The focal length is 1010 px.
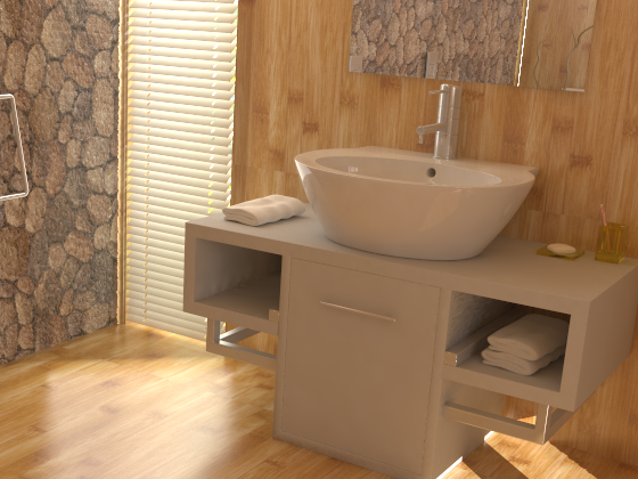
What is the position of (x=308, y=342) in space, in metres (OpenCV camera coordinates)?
(-0.03, 0.28, 2.70)

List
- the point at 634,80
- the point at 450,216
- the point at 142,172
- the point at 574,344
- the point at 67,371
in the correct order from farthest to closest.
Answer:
the point at 142,172, the point at 67,371, the point at 634,80, the point at 450,216, the point at 574,344

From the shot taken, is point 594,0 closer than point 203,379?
Yes

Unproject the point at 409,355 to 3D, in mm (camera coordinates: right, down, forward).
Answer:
(227, 292, 2555)

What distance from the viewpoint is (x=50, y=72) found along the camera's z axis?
3.17m

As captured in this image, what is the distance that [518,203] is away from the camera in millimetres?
2605

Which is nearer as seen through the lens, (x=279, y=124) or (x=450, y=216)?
(x=450, y=216)

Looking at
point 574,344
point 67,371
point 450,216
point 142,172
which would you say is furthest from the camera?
point 142,172

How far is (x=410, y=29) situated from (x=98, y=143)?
1.14 meters

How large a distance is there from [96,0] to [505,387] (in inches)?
72.5

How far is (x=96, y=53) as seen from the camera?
3339 millimetres

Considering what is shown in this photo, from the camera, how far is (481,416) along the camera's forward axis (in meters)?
2.52

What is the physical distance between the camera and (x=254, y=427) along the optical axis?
288 cm

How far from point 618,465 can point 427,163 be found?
3.21 ft

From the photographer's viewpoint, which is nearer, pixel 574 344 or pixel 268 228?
pixel 574 344

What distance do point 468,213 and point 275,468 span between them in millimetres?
829

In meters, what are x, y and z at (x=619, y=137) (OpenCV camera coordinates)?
(0.77, -0.26, 2.71)

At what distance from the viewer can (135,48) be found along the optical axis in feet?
11.4

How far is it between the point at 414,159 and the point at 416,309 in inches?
20.8

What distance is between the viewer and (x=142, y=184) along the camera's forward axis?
3.54 meters

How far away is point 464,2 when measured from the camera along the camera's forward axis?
9.36ft

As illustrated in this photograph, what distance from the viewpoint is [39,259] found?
3.25m

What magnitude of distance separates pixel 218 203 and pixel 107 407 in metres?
0.82
